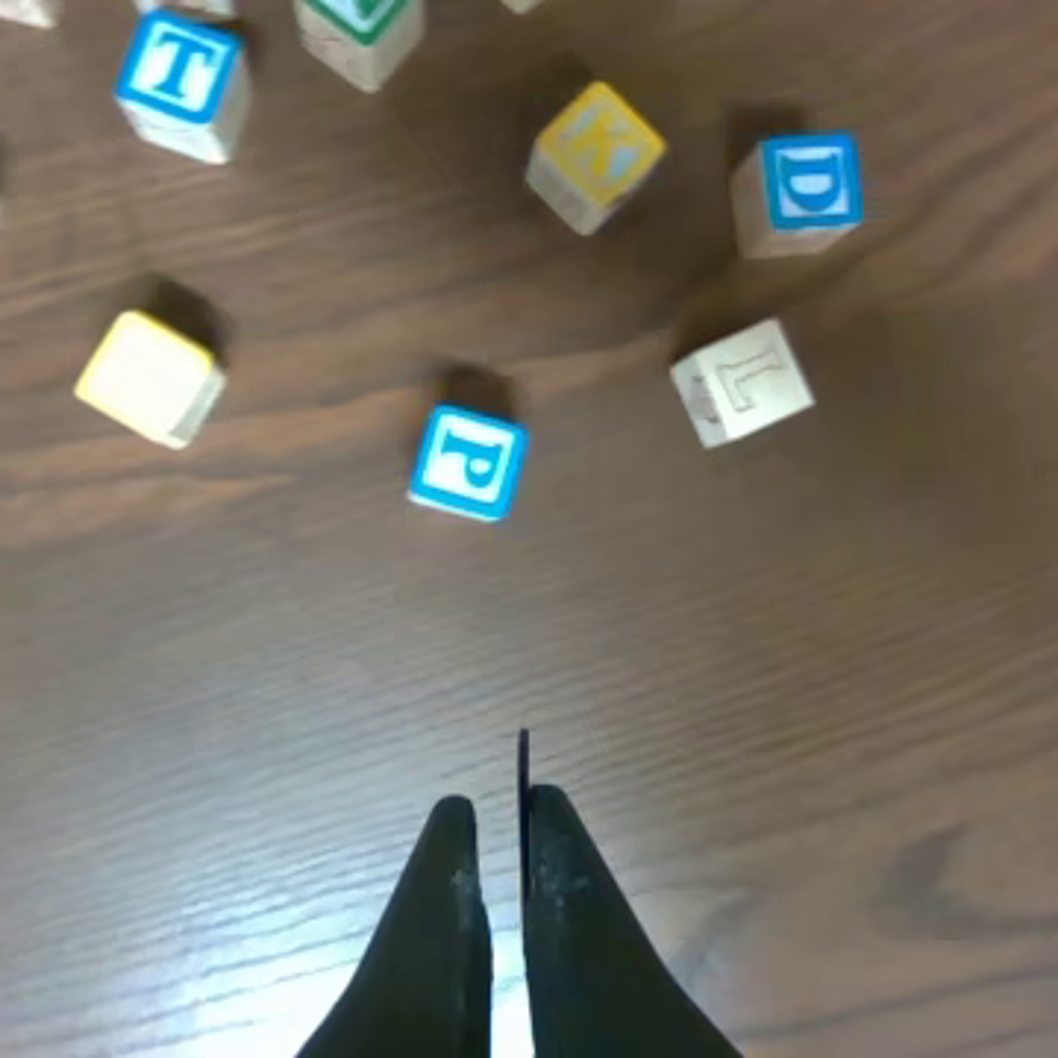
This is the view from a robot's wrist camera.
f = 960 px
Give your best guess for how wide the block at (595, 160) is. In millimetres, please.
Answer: roughly 40 mm
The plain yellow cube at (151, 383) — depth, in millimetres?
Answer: roughly 290 mm
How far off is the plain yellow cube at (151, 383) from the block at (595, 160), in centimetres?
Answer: roughly 15.6 cm
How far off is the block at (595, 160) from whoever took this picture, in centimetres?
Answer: roughly 30.4 cm
